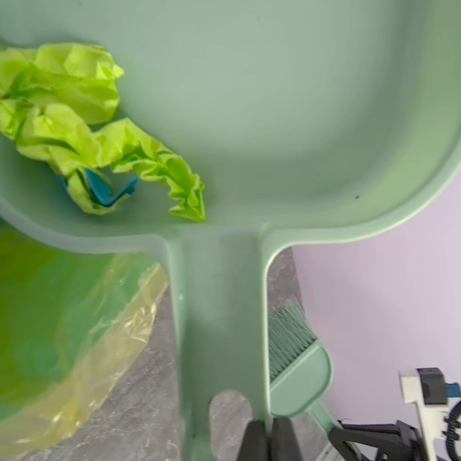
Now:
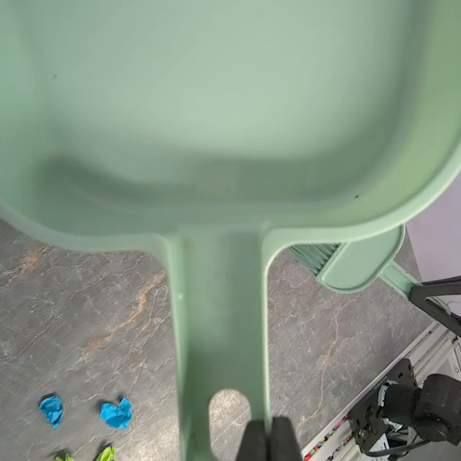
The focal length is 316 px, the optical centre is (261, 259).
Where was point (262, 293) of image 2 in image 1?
moved
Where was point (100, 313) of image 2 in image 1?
out of view
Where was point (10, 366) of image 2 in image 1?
out of view
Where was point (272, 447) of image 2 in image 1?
on the gripper
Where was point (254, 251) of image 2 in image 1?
moved
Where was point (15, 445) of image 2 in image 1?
out of view
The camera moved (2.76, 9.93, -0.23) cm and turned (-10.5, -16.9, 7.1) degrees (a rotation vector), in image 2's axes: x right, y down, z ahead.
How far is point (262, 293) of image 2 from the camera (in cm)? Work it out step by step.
Match in image 1: it moved, so can't triangulate
Depth: about 8.7 cm
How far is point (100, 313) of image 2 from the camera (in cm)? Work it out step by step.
Match in image 1: out of view, so can't triangulate
Depth: about 34.1 cm
